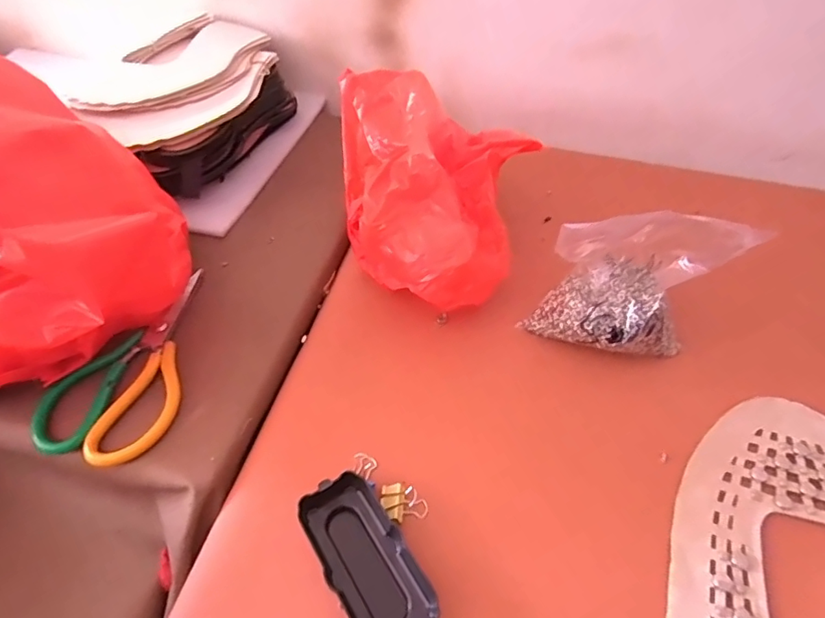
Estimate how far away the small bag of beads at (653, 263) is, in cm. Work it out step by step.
Edge pixels: (519, 326), (772, 233)
Actual size across the line of sight ≈ 22.7 cm
Size in pixels = sqrt((772 - 519)^2 + (326 - 233)^2) = 270 px
Focal length ≈ 500 px
Depth = focal length * actual size / size in pixels = 500 * 22.7 / 270 = 42.0 cm
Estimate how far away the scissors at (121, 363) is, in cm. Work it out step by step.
Edge pixels: (29, 424), (195, 292)
Actual size across the line of sight ≈ 17.7 cm
Size in pixels = sqrt((195 - 29)^2 + (424 - 292)^2) = 212 px
Depth = focal length * actual size / size in pixels = 500 * 17.7 / 212 = 41.7 cm
